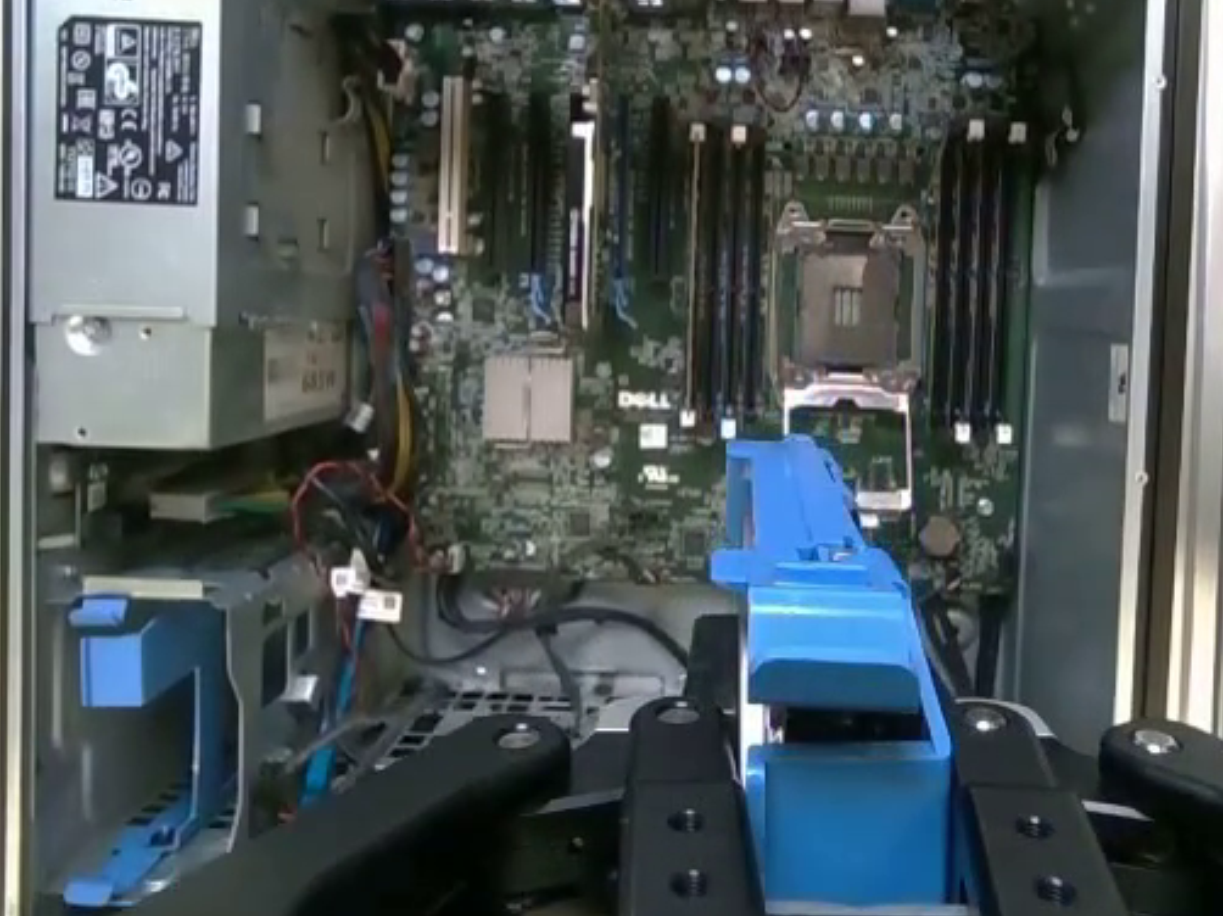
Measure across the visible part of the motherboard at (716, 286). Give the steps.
Actual span ≈ 31.1 cm
Opposite edges: (410, 286), (1026, 286)
Apparent span = 1026 - 410 = 616 px
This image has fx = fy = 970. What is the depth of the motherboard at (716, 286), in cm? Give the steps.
Distance from the camera = focal length * actual span / apparent span = 970 * 31.1 / 616 = 49.0 cm
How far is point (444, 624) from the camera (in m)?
0.507
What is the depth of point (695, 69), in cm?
48.6
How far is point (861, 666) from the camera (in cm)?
10.9
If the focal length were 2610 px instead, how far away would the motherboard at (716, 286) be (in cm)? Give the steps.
Distance from the camera = focal length * actual span / apparent span = 2610 * 31.1 / 616 = 131.8 cm
